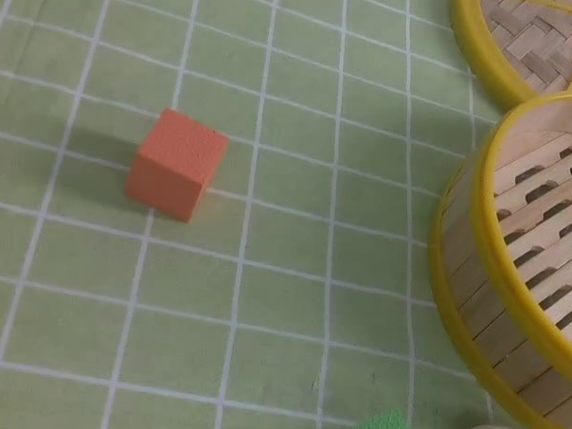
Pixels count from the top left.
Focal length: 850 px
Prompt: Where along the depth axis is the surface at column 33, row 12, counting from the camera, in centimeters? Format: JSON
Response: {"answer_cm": 49.7}

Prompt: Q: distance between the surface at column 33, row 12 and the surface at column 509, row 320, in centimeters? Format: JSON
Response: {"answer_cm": 30.8}

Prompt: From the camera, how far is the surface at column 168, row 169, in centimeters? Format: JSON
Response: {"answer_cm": 42.5}

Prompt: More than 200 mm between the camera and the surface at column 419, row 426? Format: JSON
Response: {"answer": true}

